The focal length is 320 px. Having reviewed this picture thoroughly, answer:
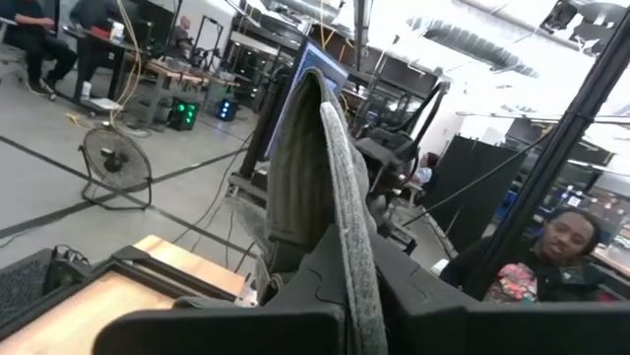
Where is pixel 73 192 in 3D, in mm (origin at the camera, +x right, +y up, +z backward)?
(-1904, -93, -2459)

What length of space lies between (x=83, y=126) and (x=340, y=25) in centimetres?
385.0

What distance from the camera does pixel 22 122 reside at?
3140mm

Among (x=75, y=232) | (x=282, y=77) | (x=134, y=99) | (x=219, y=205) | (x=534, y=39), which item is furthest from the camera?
(x=134, y=99)

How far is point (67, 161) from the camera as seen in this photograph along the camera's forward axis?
282.6 centimetres

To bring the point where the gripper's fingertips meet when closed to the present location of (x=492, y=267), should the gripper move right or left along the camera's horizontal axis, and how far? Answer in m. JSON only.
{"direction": "right", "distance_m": 0.339}

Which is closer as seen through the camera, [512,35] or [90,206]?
[90,206]

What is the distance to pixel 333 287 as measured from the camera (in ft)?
0.21

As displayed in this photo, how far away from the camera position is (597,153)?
4.20m

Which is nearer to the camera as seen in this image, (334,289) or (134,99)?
(334,289)

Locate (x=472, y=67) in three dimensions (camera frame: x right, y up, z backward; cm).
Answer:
(232.4, 169.1, -473.7)

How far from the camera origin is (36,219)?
6.692ft

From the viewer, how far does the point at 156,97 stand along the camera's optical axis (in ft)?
14.97

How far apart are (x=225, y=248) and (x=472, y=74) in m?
4.32

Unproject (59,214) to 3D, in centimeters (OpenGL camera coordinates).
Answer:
(-178.1, -23.2, -217.7)

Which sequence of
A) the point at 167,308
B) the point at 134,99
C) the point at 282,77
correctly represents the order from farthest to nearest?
the point at 134,99
the point at 282,77
the point at 167,308

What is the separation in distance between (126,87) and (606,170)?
258.35 inches

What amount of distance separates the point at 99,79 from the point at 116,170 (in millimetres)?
2764

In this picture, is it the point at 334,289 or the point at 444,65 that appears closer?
the point at 334,289

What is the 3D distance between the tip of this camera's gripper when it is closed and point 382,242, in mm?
21

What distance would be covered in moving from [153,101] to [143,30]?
93.2 cm

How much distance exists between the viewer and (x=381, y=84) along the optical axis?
16.658 ft

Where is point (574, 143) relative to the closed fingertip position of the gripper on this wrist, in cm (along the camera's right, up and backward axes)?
(44.8, 8.5, -45.3)

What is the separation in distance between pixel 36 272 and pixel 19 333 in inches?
7.91

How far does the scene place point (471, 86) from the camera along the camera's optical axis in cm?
480.5

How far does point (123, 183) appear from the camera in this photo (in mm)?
2500

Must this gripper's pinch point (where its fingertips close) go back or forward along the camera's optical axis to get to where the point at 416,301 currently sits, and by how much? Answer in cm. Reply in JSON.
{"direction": "back", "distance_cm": 5.0}
